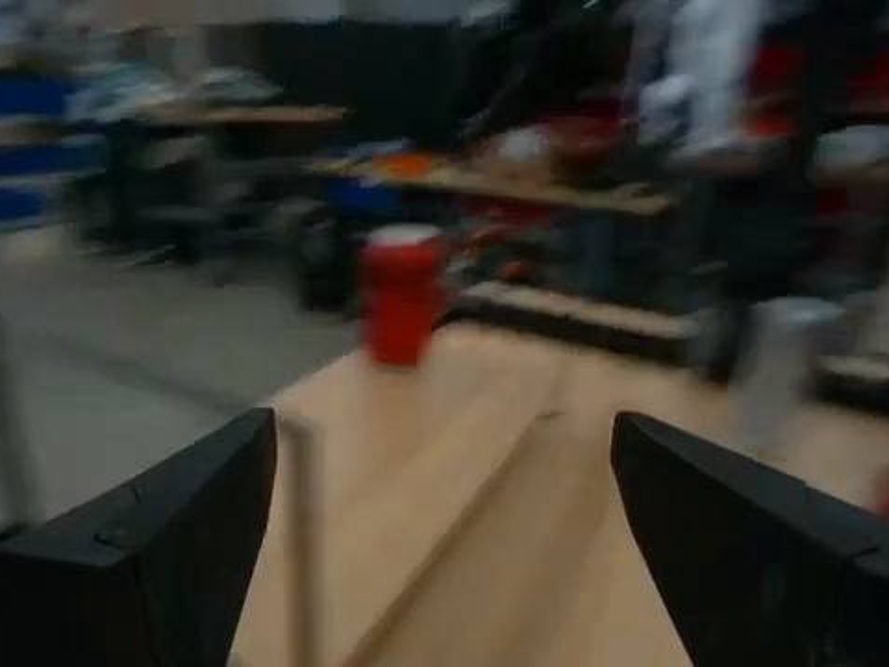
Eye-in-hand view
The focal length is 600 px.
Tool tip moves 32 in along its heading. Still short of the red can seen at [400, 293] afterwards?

Nope.

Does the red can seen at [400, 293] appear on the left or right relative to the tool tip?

Left.

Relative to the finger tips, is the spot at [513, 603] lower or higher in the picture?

Lower.

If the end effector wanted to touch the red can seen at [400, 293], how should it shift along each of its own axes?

Left: 0.6 in, then down: 3.4 in, then forward: 16.2 in.

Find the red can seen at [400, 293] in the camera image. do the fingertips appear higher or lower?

Lower.

